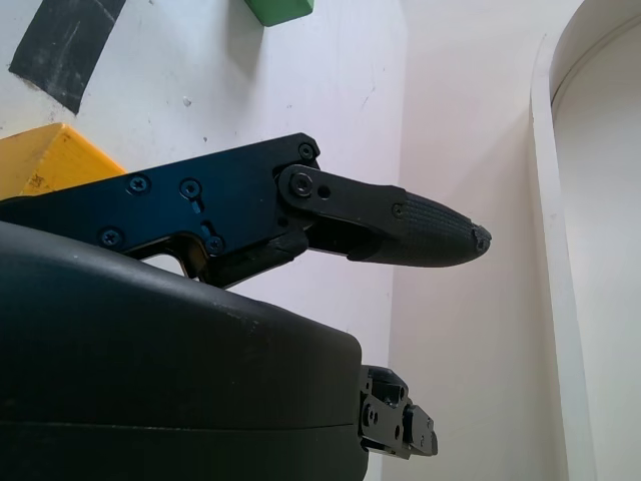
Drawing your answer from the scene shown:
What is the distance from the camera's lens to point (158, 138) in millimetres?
231

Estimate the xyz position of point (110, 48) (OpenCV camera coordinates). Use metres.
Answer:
(-0.114, -0.101, 0.204)

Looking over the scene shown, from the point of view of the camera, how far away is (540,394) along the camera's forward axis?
60.4cm

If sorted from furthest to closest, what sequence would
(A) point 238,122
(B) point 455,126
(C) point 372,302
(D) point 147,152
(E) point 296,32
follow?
(B) point 455,126, (C) point 372,302, (E) point 296,32, (A) point 238,122, (D) point 147,152

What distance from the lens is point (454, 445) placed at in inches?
24.47

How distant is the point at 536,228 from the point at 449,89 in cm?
34.4

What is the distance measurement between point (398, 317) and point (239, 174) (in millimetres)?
651

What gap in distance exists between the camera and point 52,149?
0.121 meters

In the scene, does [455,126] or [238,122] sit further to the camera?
[455,126]

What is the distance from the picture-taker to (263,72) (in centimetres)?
33.4

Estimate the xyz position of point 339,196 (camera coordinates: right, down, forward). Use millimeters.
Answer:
(2, -10, 92)

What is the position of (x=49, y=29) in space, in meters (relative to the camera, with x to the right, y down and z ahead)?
(-0.126, -0.096, 0.177)

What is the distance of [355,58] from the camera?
1.793ft

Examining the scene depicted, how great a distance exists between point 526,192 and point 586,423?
390 mm

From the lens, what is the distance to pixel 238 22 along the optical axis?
0.305 m

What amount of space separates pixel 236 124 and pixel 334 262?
0.751 ft

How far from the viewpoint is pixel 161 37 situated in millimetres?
235

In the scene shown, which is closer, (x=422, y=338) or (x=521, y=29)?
(x=422, y=338)

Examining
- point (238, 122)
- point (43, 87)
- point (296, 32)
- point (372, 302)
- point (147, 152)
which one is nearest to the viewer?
point (43, 87)

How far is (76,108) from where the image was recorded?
186 mm

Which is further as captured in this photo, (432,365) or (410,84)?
(410,84)

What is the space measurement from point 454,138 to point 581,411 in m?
0.509

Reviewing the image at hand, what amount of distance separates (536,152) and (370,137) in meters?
0.275
